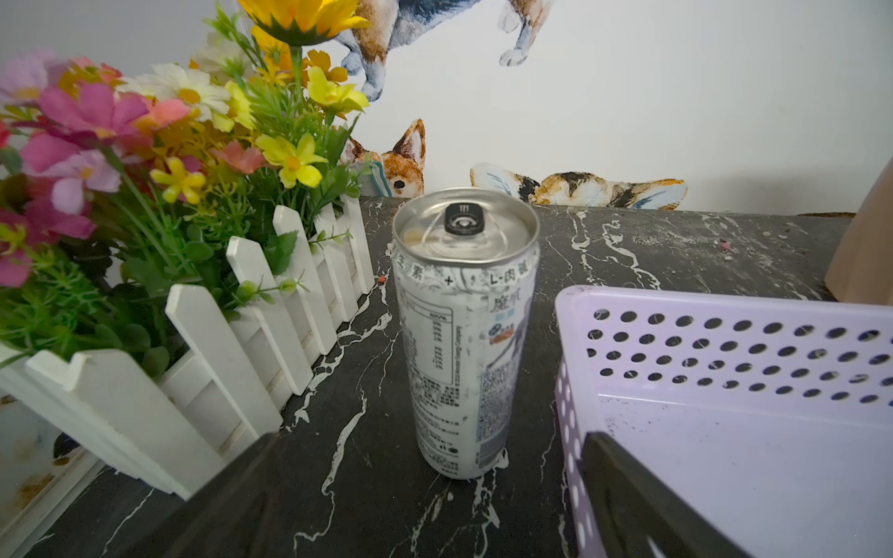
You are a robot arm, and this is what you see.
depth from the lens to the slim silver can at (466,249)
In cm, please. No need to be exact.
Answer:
Approximately 11 cm
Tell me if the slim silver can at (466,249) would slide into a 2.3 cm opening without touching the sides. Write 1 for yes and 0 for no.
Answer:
0
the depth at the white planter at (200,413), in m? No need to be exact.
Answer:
Approximately 0.16 m
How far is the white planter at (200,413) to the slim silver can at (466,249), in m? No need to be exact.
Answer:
Approximately 0.16 m
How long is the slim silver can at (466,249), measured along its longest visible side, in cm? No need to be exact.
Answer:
Approximately 15 cm
